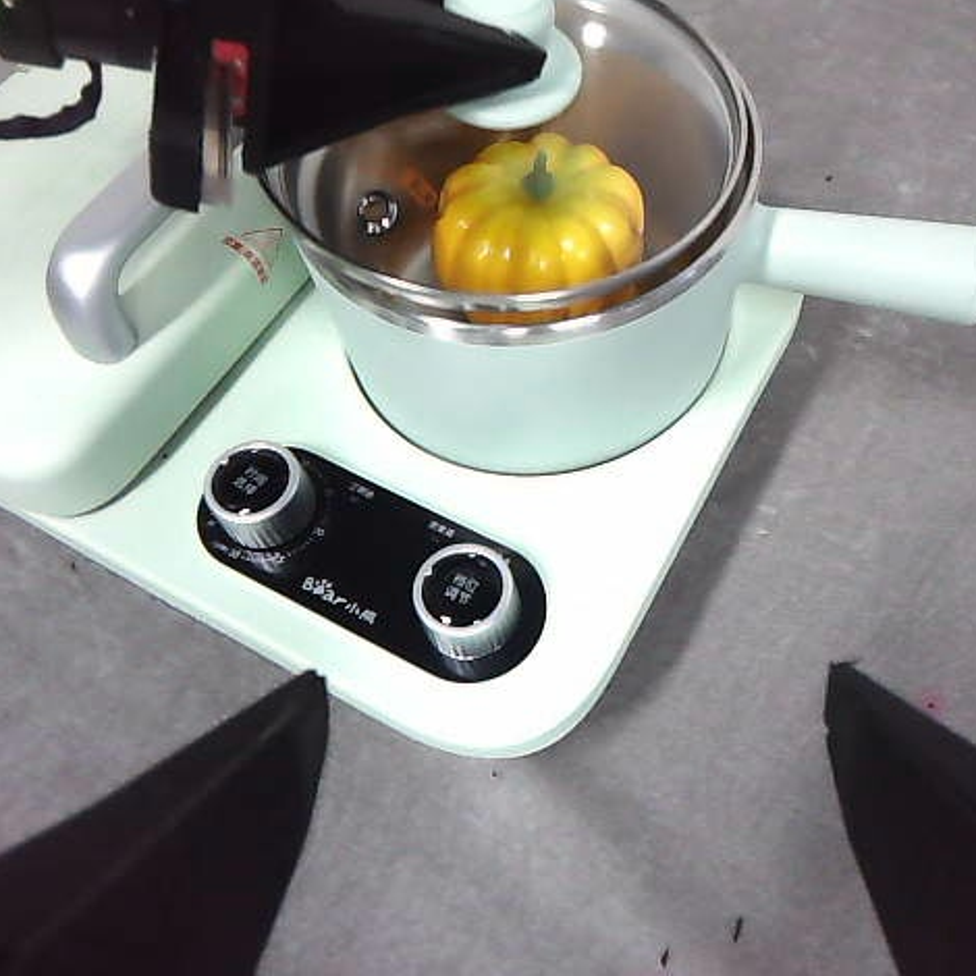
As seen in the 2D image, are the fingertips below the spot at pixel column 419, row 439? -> Yes.
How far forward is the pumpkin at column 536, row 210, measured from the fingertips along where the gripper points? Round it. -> Still 0.24 m.
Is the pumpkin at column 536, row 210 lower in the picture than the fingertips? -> No.
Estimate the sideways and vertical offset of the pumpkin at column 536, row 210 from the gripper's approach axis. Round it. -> Move 0.01 m left and 0.04 m up.
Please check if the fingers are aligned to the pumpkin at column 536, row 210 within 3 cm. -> no
